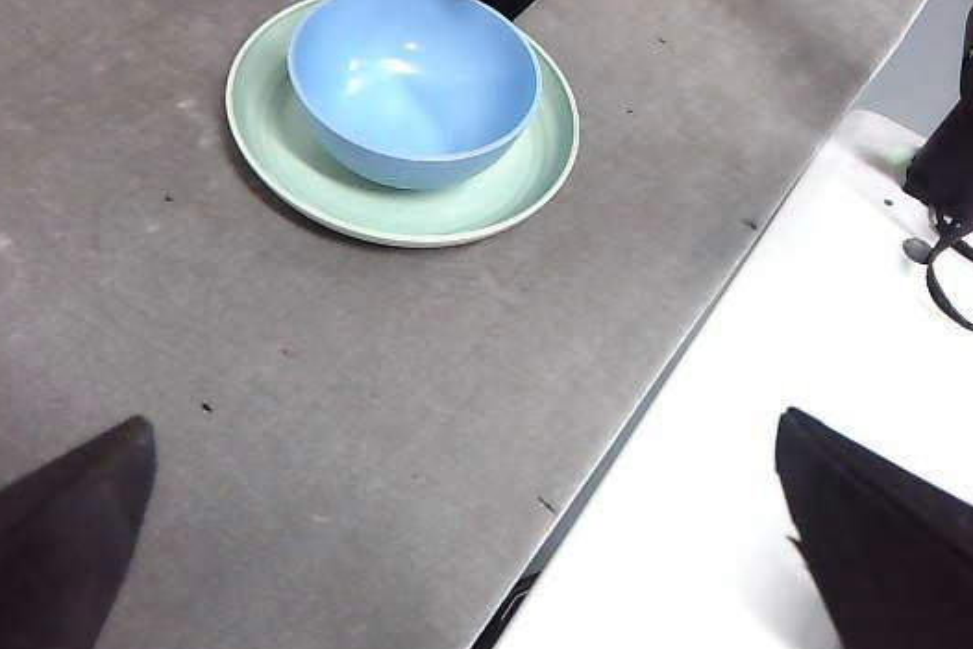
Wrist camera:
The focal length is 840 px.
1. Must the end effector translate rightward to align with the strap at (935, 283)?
yes
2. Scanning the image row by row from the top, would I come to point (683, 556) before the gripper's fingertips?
No.
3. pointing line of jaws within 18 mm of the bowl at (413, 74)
no
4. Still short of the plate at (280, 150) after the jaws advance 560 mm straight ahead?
no
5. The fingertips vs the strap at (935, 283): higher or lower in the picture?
In the picture, the fingertips appear lower than the strap at (935, 283).
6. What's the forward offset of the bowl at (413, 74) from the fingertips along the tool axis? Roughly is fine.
Around 402 mm forward.
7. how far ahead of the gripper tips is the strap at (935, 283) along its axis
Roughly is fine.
Roughly 338 mm ahead of the tips.
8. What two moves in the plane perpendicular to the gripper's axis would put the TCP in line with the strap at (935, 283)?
Move 266 mm to the right and 125 mm down.
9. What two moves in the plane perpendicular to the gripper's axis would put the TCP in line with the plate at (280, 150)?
To line the gripper up with the plate at (280, 150) in its own frame, it should move 105 mm to the left and 48 mm down.
